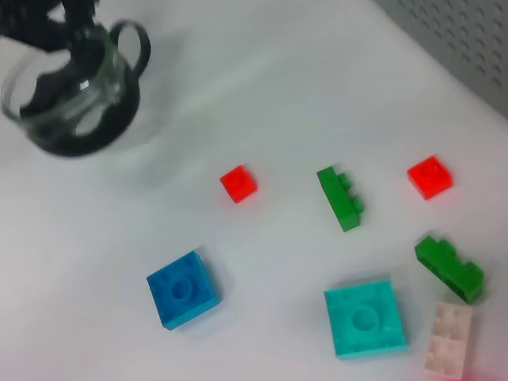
(1) Scanned at equal distance, which of the dark red block at (429,176) or the blue block at (183,291) would fill fewer pixels of a time-of-flight sensor's image?
(a) the dark red block
(b) the blue block
Solution: a
(2) If a slot were cut just big enough for the dark red block at (429,176) to pass through lying flat, could the blue block at (183,291) also pass through it?
(a) yes
(b) no
Solution: b
(3) If the blue block at (183,291) slides left in the image, does the sideways gap between it and the green block at (463,278) get smaller?
(a) yes
(b) no
Solution: b
(4) To give the blue block at (183,291) more sideways clearance from the green block at (463,278), which way should the blue block at (183,291) be slid in the image, left or right?
(a) right
(b) left
Solution: b
